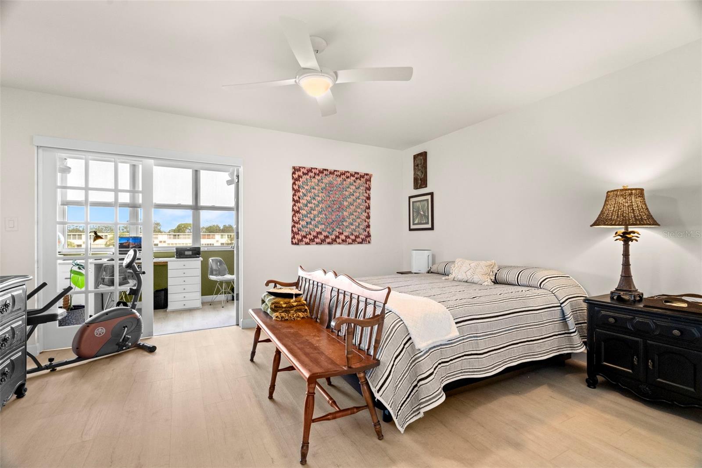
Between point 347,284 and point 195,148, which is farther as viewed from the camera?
point 195,148

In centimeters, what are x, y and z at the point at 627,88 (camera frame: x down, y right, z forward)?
(-127, 242, 282)

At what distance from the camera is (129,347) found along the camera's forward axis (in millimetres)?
3211

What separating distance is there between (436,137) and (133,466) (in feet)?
15.5

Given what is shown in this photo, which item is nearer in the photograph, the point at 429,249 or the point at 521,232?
the point at 521,232

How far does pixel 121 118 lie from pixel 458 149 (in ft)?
13.6

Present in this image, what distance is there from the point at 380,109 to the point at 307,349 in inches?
110

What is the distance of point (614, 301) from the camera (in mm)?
2480

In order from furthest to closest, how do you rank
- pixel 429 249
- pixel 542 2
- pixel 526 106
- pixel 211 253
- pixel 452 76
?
pixel 211 253, pixel 429 249, pixel 526 106, pixel 452 76, pixel 542 2

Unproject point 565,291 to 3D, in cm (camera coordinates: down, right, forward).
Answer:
(51, 192, 289)

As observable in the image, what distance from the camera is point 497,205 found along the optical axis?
3.96 m

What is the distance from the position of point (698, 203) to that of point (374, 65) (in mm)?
2719

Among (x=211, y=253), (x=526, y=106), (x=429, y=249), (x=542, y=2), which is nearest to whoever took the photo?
(x=542, y=2)

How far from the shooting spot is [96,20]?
2.17 meters

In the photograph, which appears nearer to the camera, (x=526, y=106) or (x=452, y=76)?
(x=452, y=76)

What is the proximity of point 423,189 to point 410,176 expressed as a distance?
413mm

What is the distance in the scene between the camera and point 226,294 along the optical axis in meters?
6.16

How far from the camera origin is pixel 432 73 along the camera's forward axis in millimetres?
2885

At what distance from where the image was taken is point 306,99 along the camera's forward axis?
345cm

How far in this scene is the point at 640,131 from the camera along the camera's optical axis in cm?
274

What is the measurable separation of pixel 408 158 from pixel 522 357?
3.68 metres

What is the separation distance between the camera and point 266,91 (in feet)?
10.7

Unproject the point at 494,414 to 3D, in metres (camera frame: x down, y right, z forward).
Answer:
(1.21, 0.96, 2.16)
